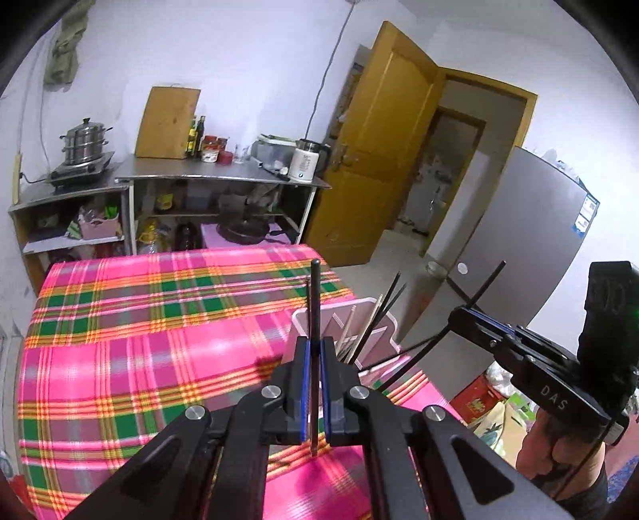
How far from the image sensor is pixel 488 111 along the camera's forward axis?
1.85m

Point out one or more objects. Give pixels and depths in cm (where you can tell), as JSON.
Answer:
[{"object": "wooden door", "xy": [383, 152], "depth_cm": 155.2}, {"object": "plaid tablecloth", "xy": [139, 340], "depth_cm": 32.0}, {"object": "pale pink utensil holder", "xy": [359, 302], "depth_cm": 36.1}, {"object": "black chopstick", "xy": [315, 296]}, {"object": "grey fridge", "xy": [531, 239]}]

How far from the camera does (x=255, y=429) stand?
62 millimetres

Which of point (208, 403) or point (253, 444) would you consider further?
point (208, 403)

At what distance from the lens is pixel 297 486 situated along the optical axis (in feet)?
0.77

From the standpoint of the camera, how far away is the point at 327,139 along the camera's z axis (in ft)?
5.47

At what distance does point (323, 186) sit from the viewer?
4.445 feet

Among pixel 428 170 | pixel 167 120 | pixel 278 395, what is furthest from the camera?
pixel 428 170

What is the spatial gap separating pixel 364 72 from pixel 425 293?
78.89 inches

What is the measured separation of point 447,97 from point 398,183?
194.1 centimetres

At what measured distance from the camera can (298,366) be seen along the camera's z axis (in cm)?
9.5

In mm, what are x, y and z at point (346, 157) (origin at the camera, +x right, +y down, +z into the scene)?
(190, -785, 1430)

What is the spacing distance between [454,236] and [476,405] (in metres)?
2.17

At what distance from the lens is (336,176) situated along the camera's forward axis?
58.64 inches

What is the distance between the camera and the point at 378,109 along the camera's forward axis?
4.223 ft

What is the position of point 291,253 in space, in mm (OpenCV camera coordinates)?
(-71, -77, 694)

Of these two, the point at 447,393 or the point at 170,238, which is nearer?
the point at 447,393

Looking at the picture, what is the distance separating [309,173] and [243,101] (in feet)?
2.20
